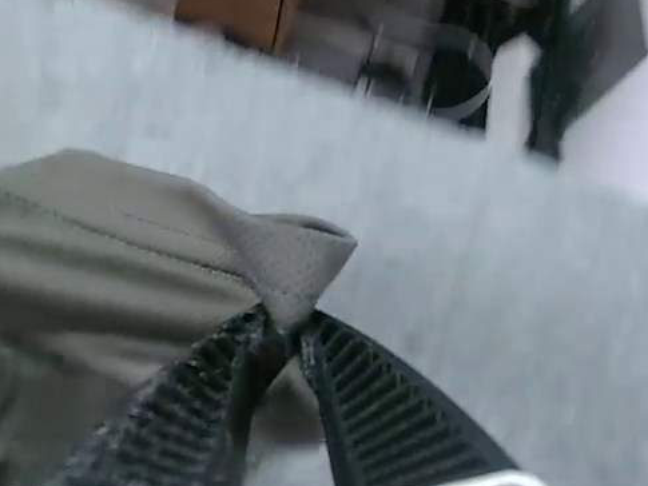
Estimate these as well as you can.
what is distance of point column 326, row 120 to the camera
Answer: 15.8 inches
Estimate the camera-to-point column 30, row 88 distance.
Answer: 14.6 inches
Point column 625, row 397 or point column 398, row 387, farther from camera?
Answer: Point column 625, row 397
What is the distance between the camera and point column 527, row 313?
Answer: 14.5 inches
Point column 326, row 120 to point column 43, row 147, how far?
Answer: 6.8 inches
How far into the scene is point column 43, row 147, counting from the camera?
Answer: 14.1 inches
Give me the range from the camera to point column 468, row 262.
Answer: 14.8 inches
